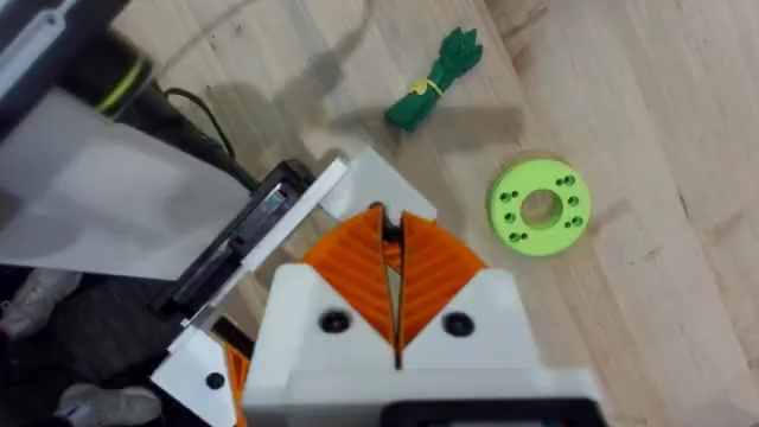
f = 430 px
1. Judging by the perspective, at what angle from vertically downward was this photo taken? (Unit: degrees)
about 13°
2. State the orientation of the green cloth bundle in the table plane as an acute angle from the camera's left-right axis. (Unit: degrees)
about 48°
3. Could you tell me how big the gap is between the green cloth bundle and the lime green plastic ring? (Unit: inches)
about 3.3 in
